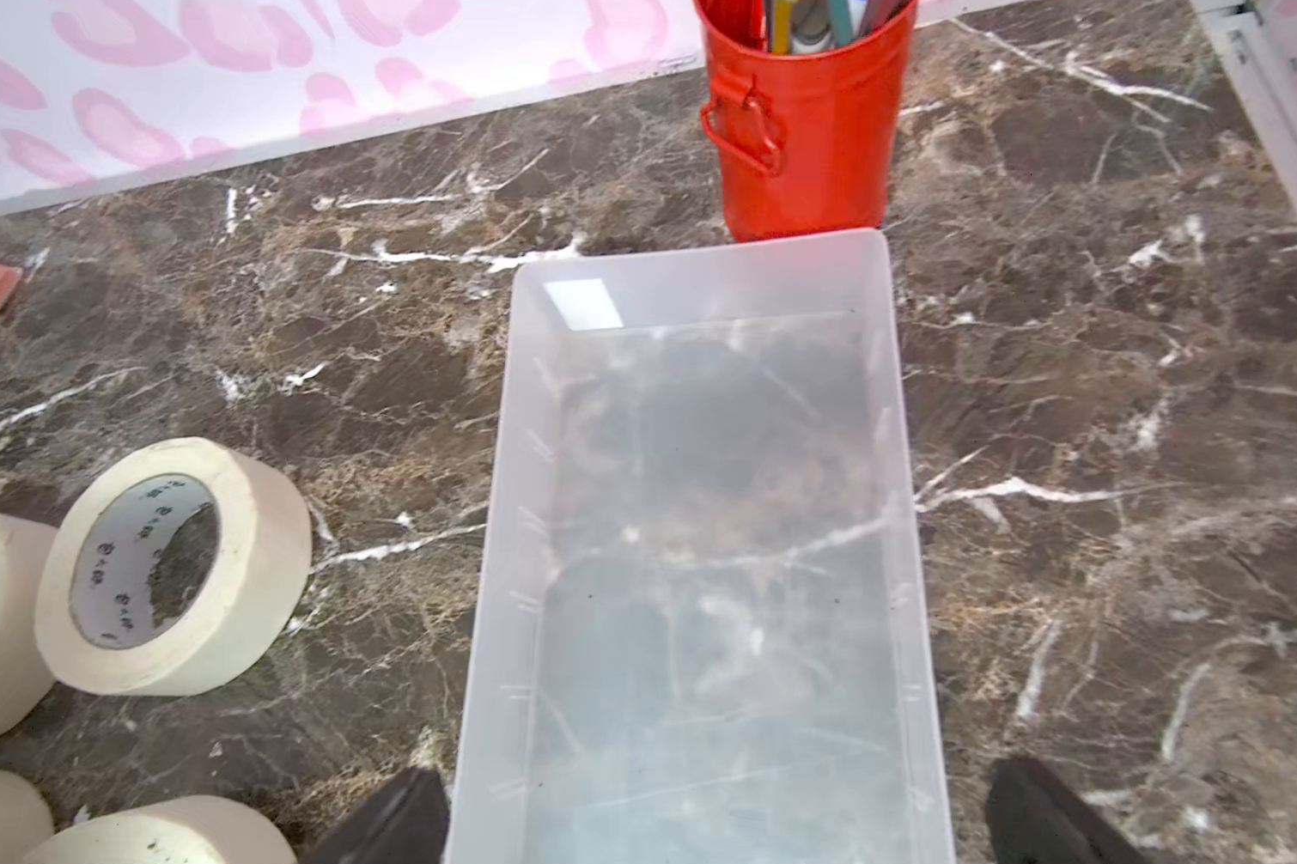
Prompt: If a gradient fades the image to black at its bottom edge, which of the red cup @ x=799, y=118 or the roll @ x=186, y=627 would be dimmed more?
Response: the roll

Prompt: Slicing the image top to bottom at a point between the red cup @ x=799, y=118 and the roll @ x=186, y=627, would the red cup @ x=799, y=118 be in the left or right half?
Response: right

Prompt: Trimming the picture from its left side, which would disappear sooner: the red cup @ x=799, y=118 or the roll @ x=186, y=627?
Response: the roll

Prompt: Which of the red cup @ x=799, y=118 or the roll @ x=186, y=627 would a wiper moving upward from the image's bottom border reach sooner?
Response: the roll

